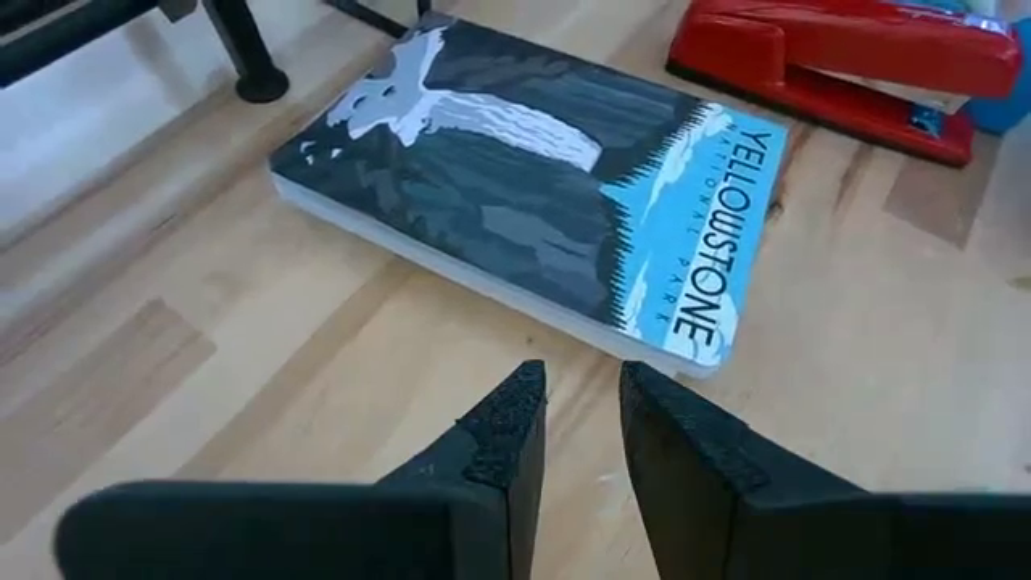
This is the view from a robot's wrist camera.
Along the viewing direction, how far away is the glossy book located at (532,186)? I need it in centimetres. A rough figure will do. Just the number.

24

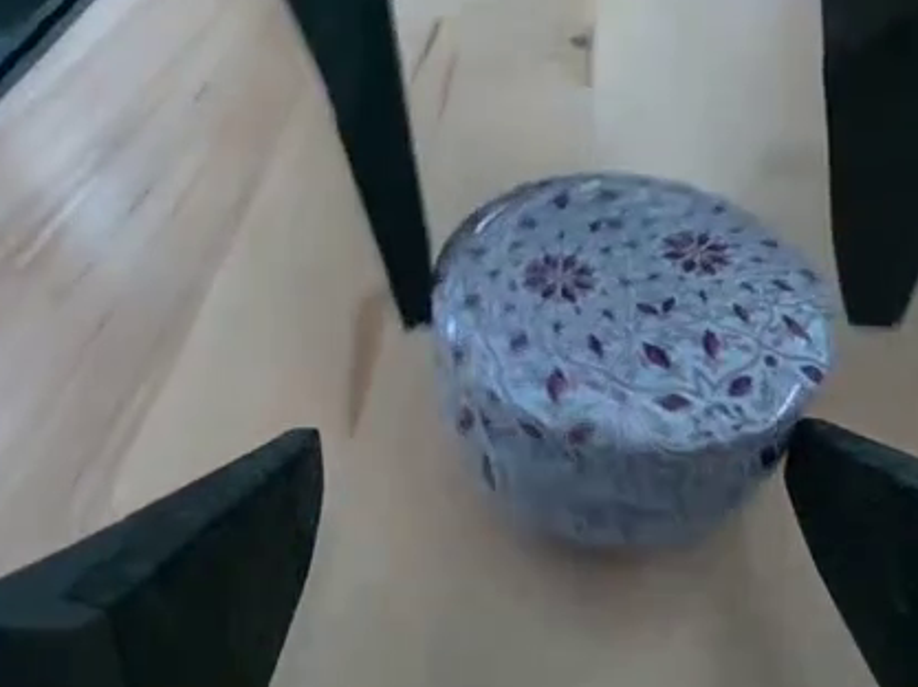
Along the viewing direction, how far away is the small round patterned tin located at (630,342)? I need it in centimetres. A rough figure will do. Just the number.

10

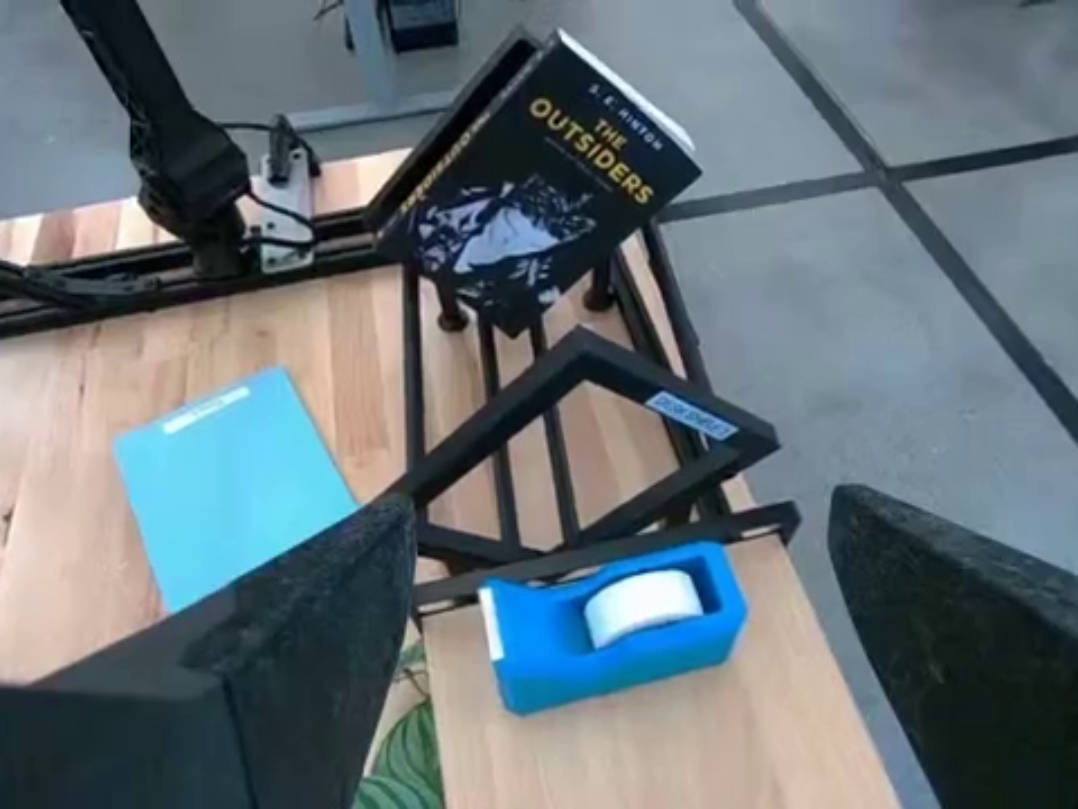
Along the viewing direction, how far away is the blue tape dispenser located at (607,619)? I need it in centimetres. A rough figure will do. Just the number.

34

